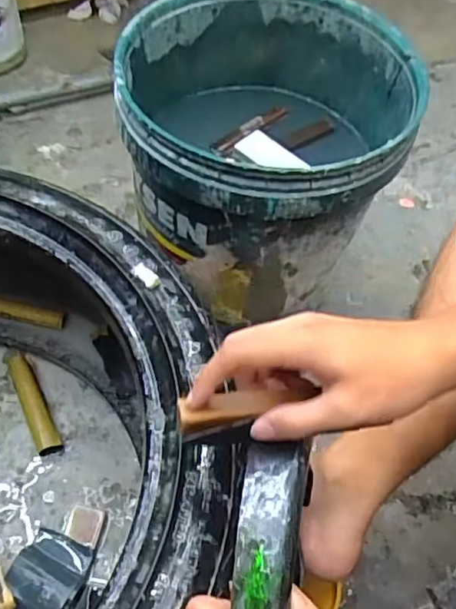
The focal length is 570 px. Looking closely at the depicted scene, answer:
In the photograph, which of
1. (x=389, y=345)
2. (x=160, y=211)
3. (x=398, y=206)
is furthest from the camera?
(x=398, y=206)

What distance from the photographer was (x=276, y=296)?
68.2 cm

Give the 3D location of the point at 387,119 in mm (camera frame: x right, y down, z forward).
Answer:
(171, -195, 685)

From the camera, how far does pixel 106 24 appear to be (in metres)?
1.315

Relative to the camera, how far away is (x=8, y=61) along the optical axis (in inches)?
44.69

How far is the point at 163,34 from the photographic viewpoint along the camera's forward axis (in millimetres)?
683

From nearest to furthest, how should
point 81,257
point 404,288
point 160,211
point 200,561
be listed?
1. point 200,561
2. point 81,257
3. point 160,211
4. point 404,288

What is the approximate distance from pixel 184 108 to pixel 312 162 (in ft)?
0.598

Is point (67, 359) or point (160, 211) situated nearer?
point (160, 211)

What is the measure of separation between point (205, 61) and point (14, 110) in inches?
18.90

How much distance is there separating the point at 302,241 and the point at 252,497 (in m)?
0.339

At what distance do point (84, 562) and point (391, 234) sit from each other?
26.96 inches

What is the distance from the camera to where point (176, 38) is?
2.311ft

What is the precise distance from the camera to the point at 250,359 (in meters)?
0.330

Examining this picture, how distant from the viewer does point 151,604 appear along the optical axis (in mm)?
345

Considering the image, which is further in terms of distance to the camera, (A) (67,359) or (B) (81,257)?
(A) (67,359)

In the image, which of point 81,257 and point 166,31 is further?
point 166,31

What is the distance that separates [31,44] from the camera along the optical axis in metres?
1.235

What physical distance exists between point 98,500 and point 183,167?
0.375m

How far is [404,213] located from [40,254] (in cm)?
64.6

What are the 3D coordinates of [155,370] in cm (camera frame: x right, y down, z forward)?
(-6.1, 5.6, 47.4)

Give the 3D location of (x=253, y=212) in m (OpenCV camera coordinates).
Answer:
(0.022, -0.080, 0.550)

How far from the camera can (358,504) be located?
484 mm
